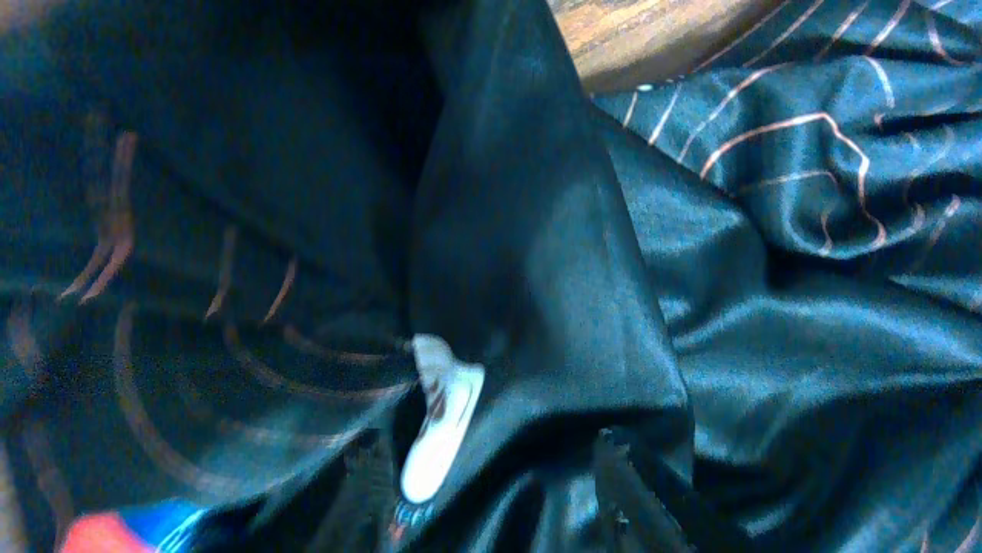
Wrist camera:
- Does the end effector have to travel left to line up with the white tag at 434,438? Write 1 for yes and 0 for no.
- 1
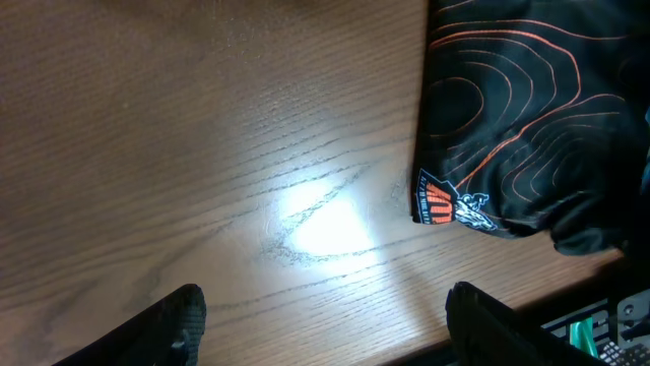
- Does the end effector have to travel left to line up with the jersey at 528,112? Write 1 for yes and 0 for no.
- 0
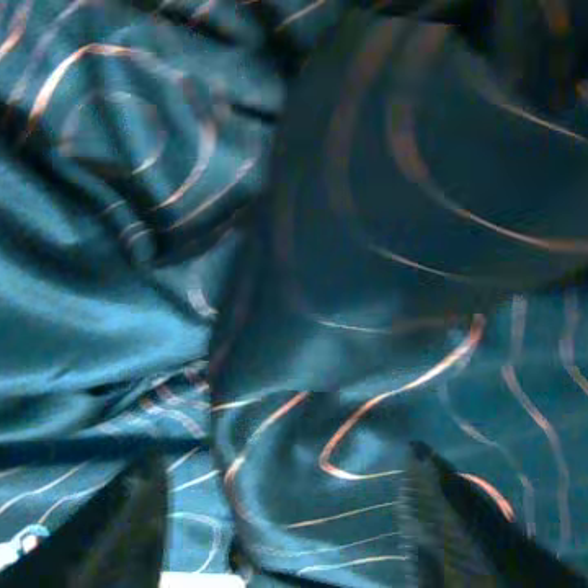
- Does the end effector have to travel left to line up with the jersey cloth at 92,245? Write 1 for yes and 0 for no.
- 1
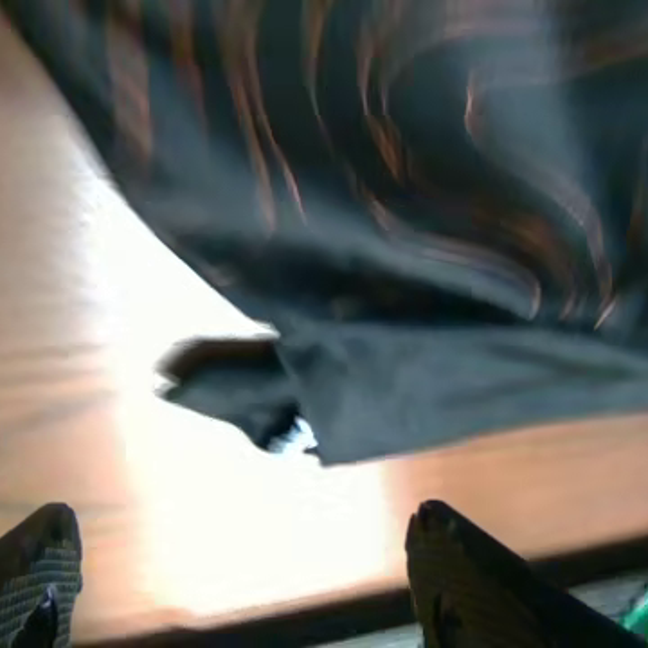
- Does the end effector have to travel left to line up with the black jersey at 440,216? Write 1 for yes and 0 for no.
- 0
